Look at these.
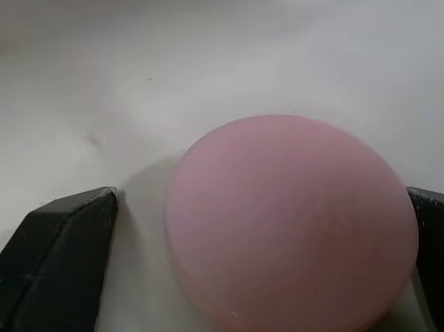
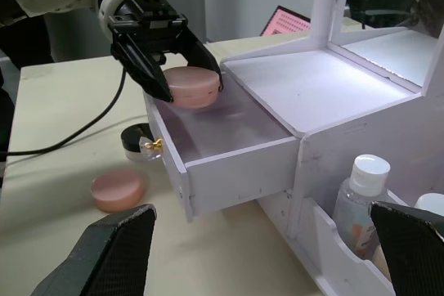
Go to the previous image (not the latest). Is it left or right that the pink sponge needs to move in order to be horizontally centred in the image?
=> left
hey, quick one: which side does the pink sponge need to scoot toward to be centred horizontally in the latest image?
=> right
